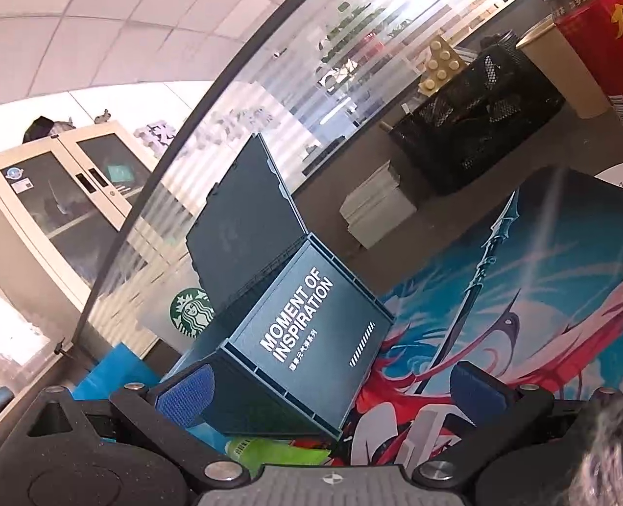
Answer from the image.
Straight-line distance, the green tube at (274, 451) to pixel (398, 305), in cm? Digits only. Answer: 15.8
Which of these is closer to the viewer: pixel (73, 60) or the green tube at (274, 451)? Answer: green tube at (274, 451)
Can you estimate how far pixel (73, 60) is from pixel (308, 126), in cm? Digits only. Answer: 243.9
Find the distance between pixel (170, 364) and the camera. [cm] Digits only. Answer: 87.0
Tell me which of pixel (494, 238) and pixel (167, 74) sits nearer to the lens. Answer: pixel (494, 238)
